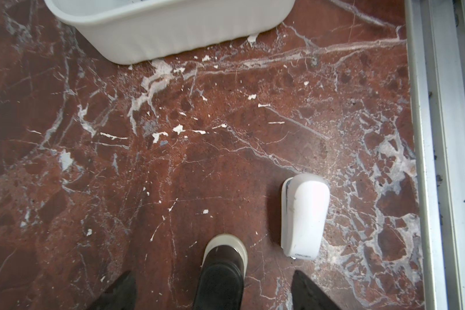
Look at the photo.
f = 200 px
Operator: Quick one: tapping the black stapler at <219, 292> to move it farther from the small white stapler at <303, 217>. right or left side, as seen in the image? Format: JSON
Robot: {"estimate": "right"}
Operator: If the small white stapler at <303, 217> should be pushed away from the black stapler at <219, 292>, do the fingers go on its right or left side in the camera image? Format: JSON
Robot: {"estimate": "left"}
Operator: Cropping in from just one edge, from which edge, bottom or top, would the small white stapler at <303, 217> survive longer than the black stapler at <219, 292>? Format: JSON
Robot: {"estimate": "bottom"}
